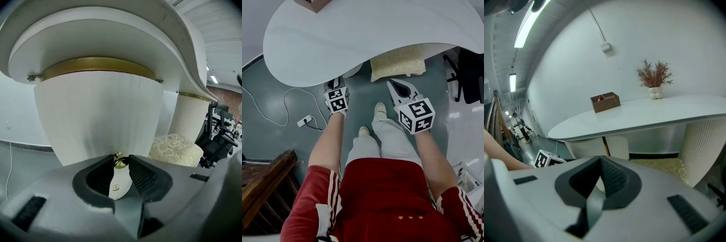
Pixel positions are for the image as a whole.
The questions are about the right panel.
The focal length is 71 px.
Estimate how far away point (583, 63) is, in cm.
70.5
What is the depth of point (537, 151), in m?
1.72
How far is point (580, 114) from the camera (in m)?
0.65
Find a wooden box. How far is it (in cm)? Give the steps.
Location: (606, 102)
Edges: (592, 105), (618, 97)
Apparent size = √((618 - 592)² + (105 - 97)²) = 27 px
True size ≈ 19.3 cm
Depth = focal length × true size / apparent size = 71 × 19.3 / 27 = 50.8 cm
